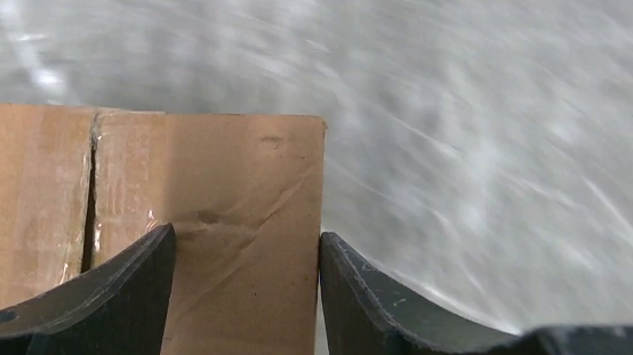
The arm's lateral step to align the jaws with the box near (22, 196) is 76 millimeters left.
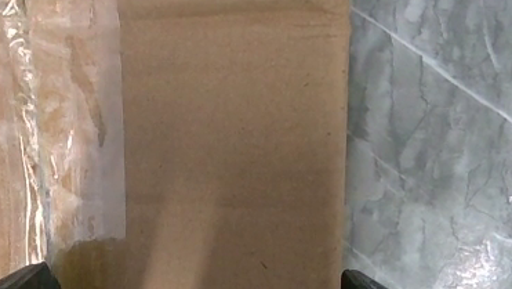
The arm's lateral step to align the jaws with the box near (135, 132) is 14 millimeters left.
